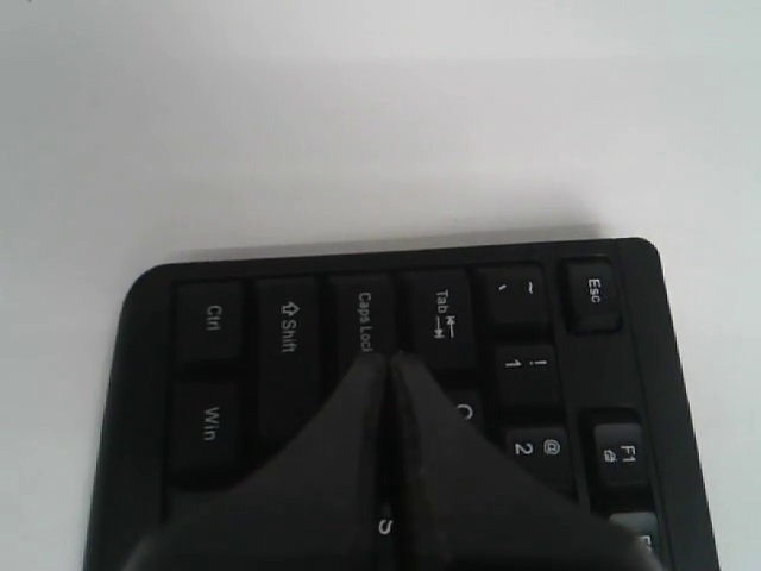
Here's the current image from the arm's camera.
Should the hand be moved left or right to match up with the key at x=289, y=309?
left
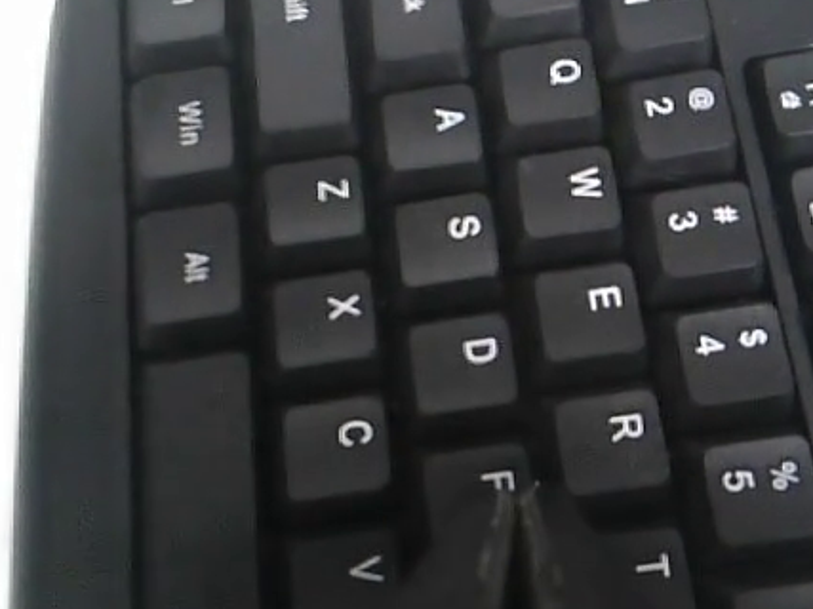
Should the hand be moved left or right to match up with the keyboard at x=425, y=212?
left
